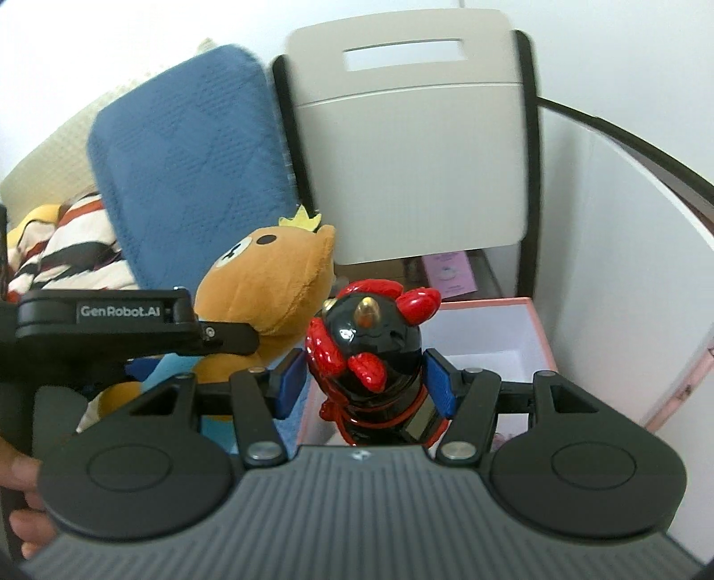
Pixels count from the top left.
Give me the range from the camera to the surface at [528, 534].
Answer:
3.8 cm.
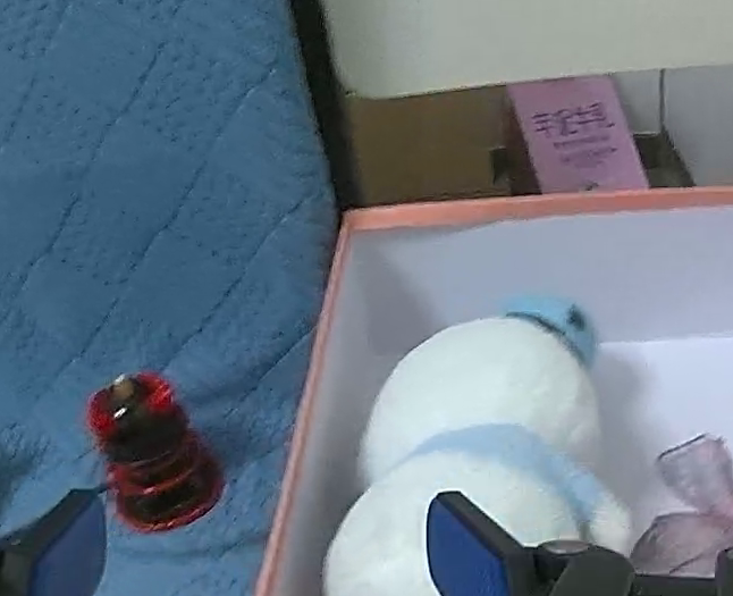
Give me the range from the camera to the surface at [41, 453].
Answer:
55.5 cm.
